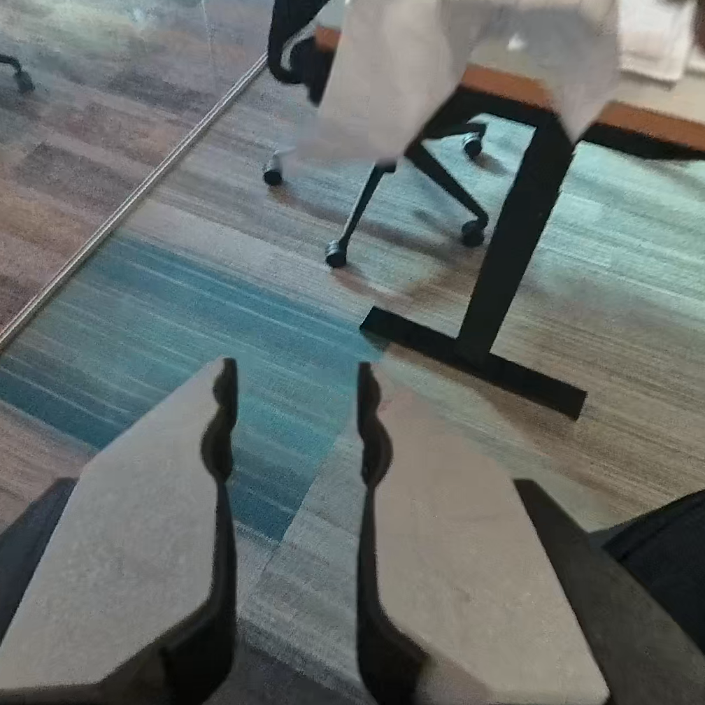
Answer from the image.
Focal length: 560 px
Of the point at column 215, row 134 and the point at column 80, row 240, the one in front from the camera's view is the point at column 80, row 240.
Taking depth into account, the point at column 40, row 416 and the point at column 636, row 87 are 1.29 metres apart.
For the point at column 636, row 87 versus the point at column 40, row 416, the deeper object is the point at column 40, row 416.
